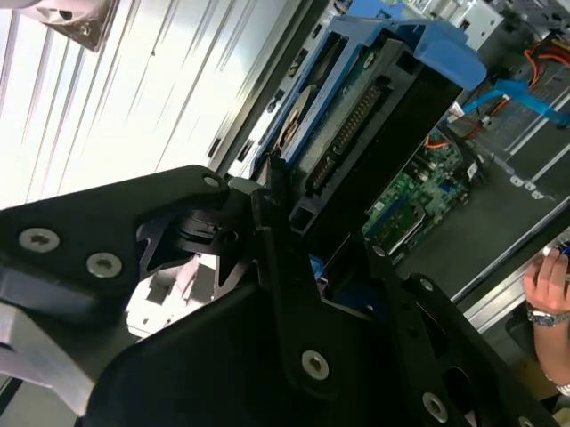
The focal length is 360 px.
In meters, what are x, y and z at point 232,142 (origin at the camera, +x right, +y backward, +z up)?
(-0.073, -0.513, 0.100)

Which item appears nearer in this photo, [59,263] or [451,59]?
[59,263]

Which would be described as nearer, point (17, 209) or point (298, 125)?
point (17, 209)

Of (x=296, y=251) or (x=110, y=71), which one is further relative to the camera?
(x=110, y=71)

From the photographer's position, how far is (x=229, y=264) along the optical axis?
11.0 cm

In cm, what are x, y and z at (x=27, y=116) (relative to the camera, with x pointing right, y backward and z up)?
(-36.0, -49.1, 13.5)

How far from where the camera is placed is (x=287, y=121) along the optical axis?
0.654ft

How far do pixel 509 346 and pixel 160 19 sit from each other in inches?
38.69

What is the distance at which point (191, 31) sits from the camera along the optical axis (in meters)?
0.438

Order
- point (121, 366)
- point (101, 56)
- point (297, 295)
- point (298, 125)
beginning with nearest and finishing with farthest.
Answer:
point (121, 366), point (297, 295), point (298, 125), point (101, 56)

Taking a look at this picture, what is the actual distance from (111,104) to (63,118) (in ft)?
0.247

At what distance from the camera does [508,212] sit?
43.9cm

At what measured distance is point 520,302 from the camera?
0.689m

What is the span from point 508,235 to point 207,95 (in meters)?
0.420

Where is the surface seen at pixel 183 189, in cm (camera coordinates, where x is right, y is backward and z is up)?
(-2.8, -9.8, 0.6)

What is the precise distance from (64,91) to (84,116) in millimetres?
39

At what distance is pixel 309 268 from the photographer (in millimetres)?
89

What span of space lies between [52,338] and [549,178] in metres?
0.503

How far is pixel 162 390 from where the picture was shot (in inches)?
2.18

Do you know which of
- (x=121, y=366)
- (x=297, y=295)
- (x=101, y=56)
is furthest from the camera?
(x=101, y=56)

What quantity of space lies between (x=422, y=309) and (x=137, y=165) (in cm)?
50.5

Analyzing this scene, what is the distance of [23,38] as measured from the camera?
44.0 centimetres

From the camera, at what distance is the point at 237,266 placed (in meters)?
0.102
